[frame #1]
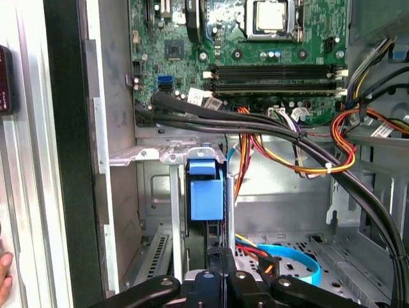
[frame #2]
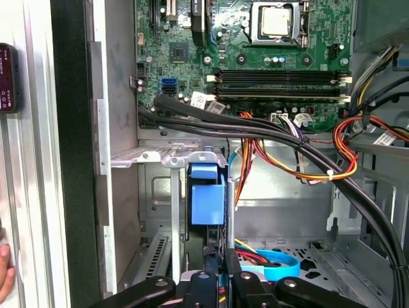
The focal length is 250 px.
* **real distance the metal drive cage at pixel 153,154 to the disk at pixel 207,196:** 4 centimetres
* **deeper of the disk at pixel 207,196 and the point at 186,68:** The point at 186,68
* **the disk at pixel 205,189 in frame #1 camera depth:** 16 centimetres
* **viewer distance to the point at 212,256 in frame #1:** 15 centimetres
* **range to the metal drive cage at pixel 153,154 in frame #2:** 16 centimetres
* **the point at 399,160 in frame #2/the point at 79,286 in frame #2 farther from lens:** The point at 399,160 in frame #2
